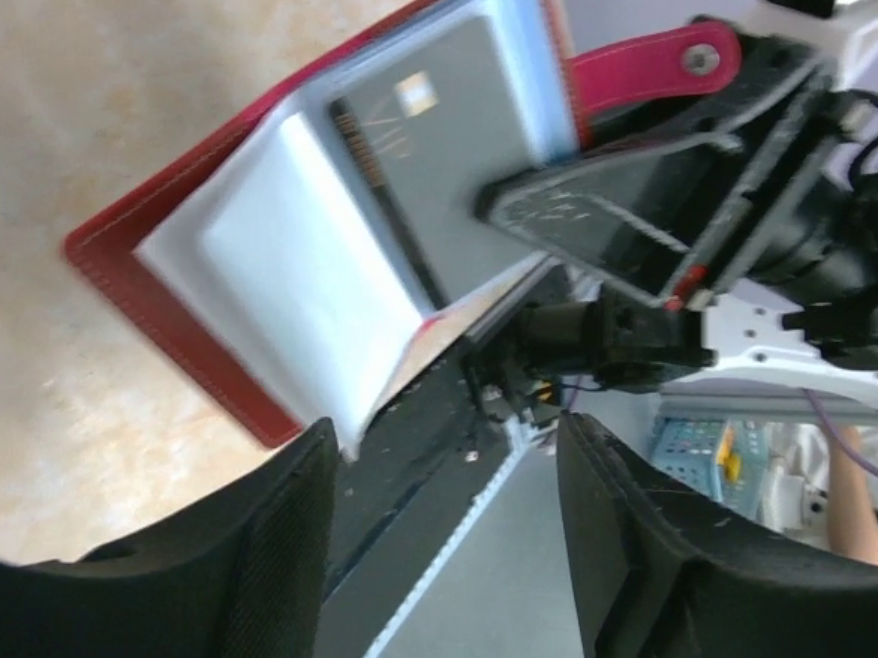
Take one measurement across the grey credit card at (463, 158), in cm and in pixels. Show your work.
Physical size ≈ 5.2 cm
Opposite edges: (380, 204), (522, 127)
Apparent size = √((522 − 380)² + (204 − 127)²) = 162 px
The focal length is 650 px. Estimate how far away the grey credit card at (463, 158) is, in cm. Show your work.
Depth = focal length × physical size ÷ apparent size = 650 × 5.2 ÷ 162 = 20.9 cm
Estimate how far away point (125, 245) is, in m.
0.161
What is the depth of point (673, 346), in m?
0.468
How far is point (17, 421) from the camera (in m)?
0.246
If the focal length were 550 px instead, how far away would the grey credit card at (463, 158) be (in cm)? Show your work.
Depth = focal length × physical size ÷ apparent size = 550 × 5.2 ÷ 162 = 17.7 cm
